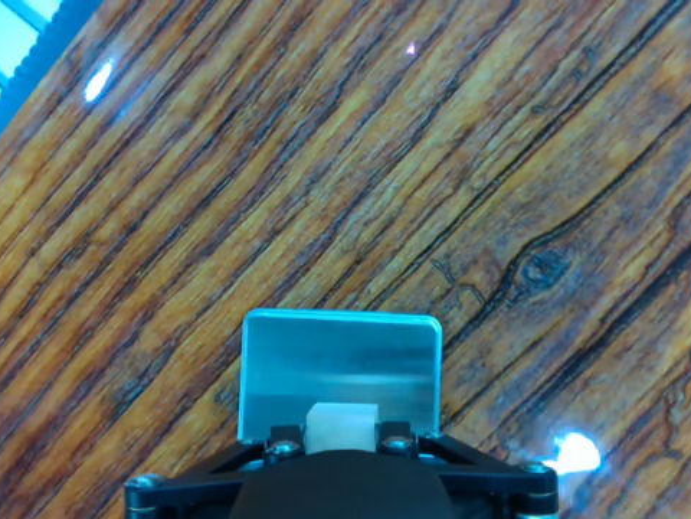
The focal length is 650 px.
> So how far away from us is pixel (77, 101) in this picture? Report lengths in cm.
37 cm.
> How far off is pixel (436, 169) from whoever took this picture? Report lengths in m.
0.35 m.
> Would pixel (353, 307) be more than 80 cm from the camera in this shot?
No.
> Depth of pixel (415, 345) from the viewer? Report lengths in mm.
334 mm.
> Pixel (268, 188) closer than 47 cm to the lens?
Yes.
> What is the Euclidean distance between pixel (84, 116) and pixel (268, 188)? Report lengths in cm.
11 cm.
